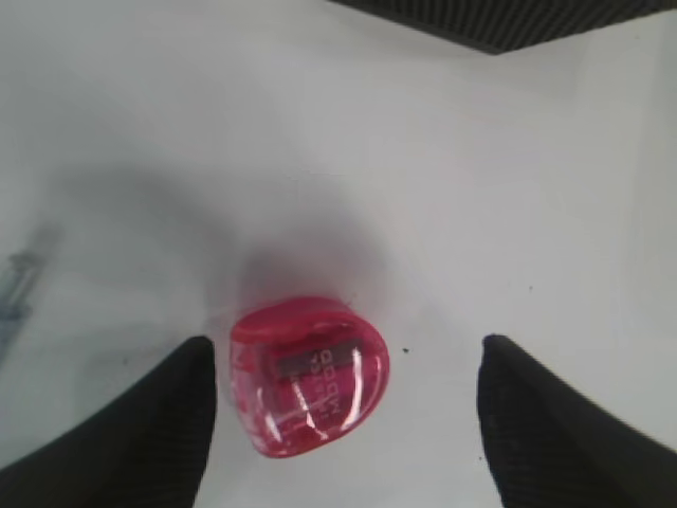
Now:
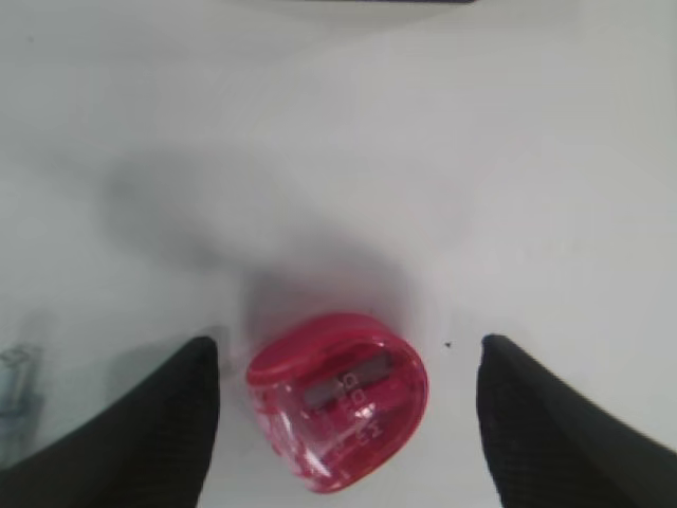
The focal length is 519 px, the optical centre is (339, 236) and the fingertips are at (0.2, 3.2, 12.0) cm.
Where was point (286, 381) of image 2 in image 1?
[264, 345]
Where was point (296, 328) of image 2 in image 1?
[279, 303]
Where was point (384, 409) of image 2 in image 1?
[346, 389]
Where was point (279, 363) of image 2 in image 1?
[261, 328]
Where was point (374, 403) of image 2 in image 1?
[338, 383]
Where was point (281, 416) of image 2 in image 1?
[253, 376]
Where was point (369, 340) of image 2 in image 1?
[347, 323]
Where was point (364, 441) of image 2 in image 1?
[324, 415]
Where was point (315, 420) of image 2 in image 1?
[284, 387]
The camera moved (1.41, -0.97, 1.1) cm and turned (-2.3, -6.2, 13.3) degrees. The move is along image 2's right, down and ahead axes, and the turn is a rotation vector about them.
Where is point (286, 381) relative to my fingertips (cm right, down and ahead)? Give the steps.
In image 1: (264, 345)
Lens distortion: small
With the camera's turn undone = (264, 345) rotated by (2.3, 6.2, -13.3) degrees = (345, 331)
Parallax in x = 345 - 286 = 59 px
Pixels from centre = 345 - 339 = 6 px
Depth = (focal length * move right - pixels from centre * move ahead) / parallax = (519 * 1.41 - 6 * 1.1) / 59 = (731.79 - 6.6) / 59 = 725.19 / 59 = 12.3 cm
Right of the camera = (x - centre x) * depth / focal length = (286 - 339) * 12.3 / 519 = -1.3 cm
Down from the camera = (y - centre y) * depth / focal length = (381 - 236) * 12.3 / 519 = 3.4 cm
From the fingertips = (right, down, depth) - fingertips = (-1.3, 3.4, 12.3) - (0.2, 3.2, 12.0) = (-1.5, 0.2, 0.3) cm
If I closed now, would that point be between the fingertips? yes
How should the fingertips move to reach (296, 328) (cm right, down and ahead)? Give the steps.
In image 1: (279, 303)
Lens distortion: small
With the camera's turn undone = (279, 303) rotated by (2.3, 6.2, -13.3) degrees = (350, 287)
Parallax in x = 350 - 296 = 54 px
Pixels from centre = 350 - 339 = 11 px
Depth = (focal length * move right - pixels from centre * move ahead) / parallax = (519 * 1.41 - 11 * 1.1) / 54 = (731.79 - 12.1) / 54 = 719.69 / 54 = 13.3 cm
Right of the camera = (x - centre x) * depth / focal length = (296 - 339) * 13.3 / 519 = -1.1 cm
Down from the camera = (y - centre y) * depth / focal length = (328 - 236) * 13.3 / 519 = 2.4 cm
From the fingertips = (right, down, depth) - fingertips = (-1.1, 2.4, 13.3) - (0.2, 3.2, 12.0) = (-1.3, -0.8, 1.3) cm
If I closed now, would that point be between the fingertips? maybe
